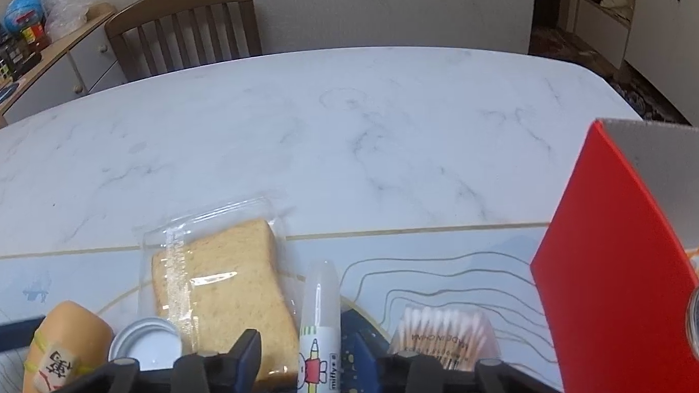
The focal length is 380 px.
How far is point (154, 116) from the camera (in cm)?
38.5
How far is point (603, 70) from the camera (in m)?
1.64
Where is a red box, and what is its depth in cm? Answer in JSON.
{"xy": [615, 279], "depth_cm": 11.7}
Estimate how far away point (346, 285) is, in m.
0.22
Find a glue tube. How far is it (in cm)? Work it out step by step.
Location: (320, 337)
Edge pixels: (299, 351), (340, 353)
Apparent size = √((340 − 299)² + (353 − 351)²) = 41 px
True size ≈ 1.7 cm
Depth = focal length × true size / apparent size = 380 × 1.7 / 41 = 15.8 cm
